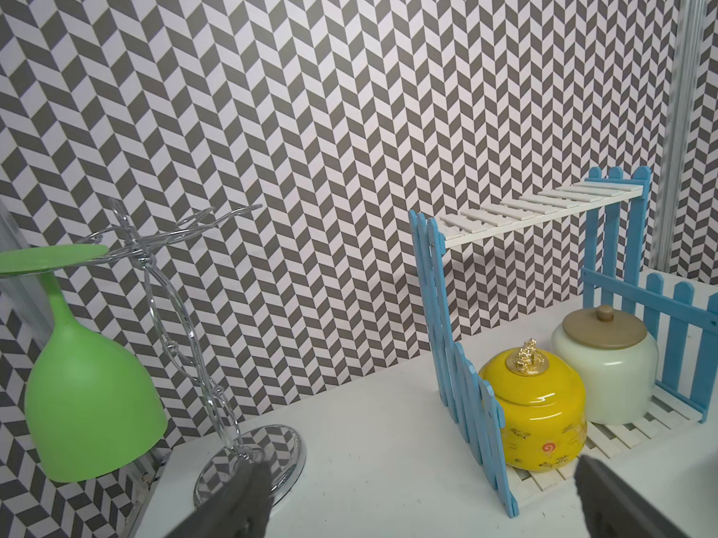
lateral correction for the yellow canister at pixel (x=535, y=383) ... Right
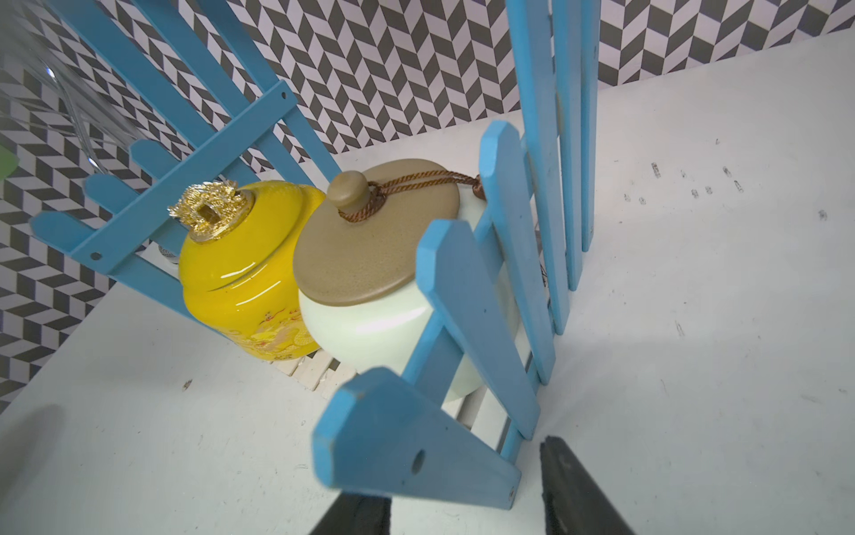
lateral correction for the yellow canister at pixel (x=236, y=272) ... Left
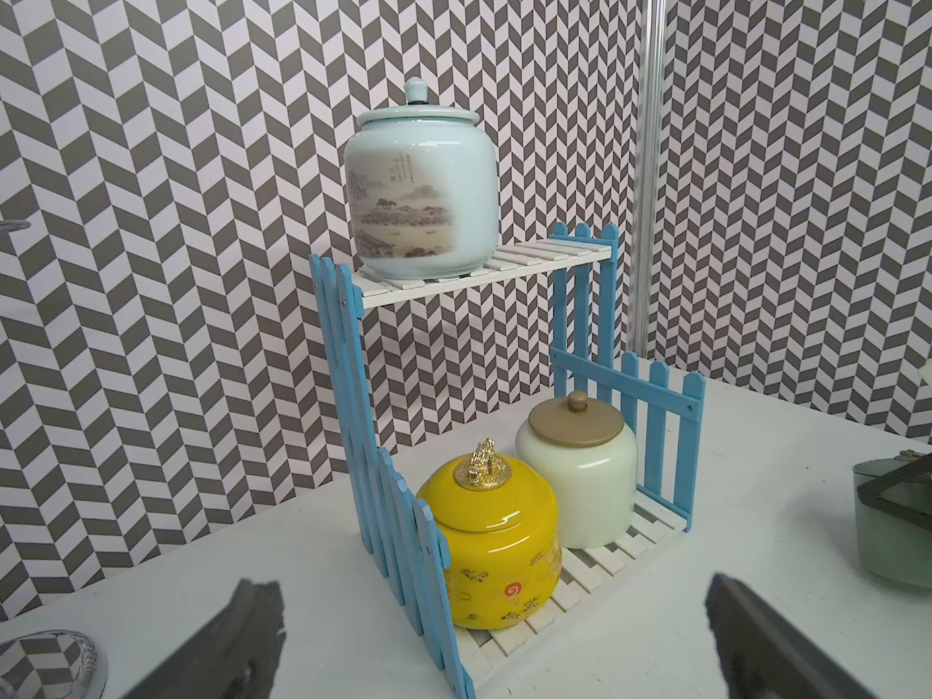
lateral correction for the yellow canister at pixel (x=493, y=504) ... Right
